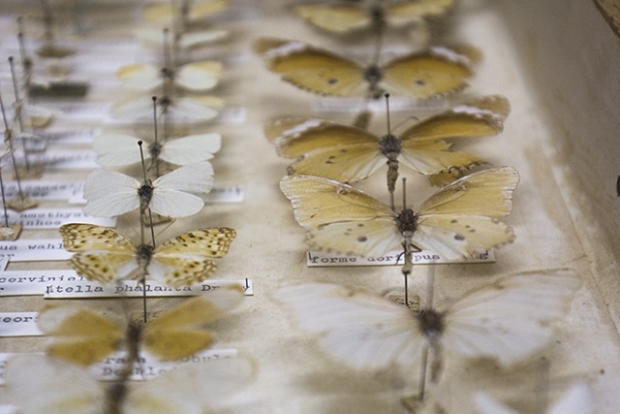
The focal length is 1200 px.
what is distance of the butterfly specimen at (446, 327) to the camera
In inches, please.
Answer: 13.9 in
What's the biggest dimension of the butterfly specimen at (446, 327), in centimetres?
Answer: 7.8 cm
